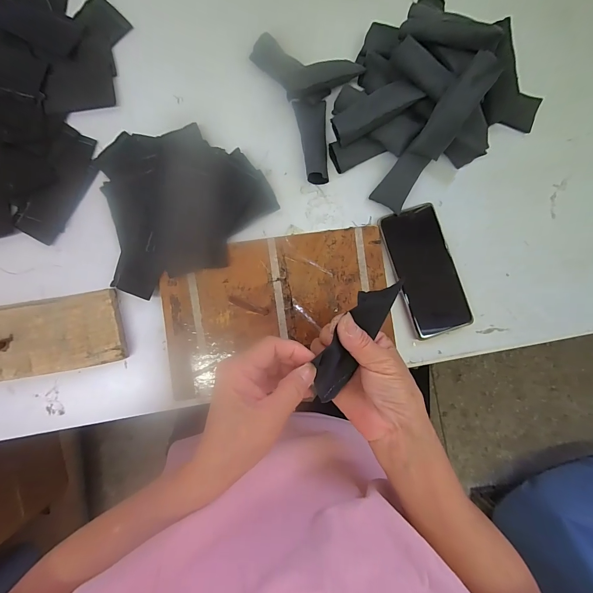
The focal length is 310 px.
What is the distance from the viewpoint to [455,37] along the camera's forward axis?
1.105 ft

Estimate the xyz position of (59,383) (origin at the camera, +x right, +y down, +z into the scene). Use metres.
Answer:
(-0.287, 0.105, 0.379)

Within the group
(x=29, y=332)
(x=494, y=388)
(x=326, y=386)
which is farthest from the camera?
(x=494, y=388)

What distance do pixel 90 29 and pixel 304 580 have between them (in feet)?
1.991

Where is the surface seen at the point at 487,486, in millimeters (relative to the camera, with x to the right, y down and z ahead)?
(689, 686, 1130)

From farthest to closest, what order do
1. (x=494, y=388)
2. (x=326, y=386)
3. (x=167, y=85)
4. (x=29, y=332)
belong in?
(x=494, y=388)
(x=167, y=85)
(x=29, y=332)
(x=326, y=386)

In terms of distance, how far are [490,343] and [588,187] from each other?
0.256 m

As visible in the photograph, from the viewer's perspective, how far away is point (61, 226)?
38.6 centimetres

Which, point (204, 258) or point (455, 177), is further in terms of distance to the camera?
point (455, 177)

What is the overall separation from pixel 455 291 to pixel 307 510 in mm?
298

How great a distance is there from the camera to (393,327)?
0.389m

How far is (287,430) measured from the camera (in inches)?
13.58

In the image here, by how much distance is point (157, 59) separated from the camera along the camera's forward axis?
0.399 m

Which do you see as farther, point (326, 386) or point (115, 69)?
point (115, 69)

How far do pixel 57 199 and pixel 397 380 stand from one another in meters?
0.439

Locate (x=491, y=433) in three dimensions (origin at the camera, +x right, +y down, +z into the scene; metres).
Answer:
(0.725, 0.509, 1.164)

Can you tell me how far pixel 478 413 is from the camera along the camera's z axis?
1.149 metres

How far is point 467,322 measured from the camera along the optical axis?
0.394 metres

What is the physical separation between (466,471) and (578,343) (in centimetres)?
64.8

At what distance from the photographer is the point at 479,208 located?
0.415 m

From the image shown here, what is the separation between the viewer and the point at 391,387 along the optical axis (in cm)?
24.7

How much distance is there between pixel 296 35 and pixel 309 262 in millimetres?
305

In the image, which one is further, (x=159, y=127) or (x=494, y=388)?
(x=494, y=388)
